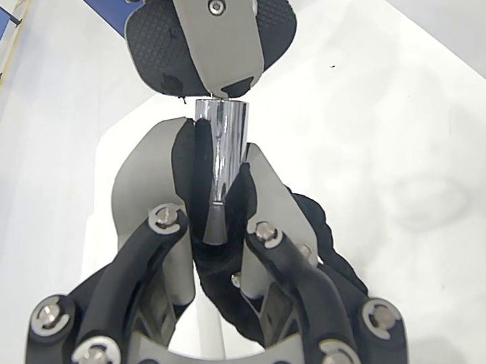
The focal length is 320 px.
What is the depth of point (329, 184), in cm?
37.6
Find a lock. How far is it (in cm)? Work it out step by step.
Pixel: (225, 153)
Opposite edges: (218, 244), (221, 99)
Span in pixels = sqrt((221 - 218)^2 + (244 - 99)^2) = 145 px
Actual span: about 5.0 cm
Distance from the camera = focal length * actual span / span in pixels = 320 * 5.0 / 145 = 11.0 cm
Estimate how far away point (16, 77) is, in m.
3.55
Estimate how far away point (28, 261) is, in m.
1.75
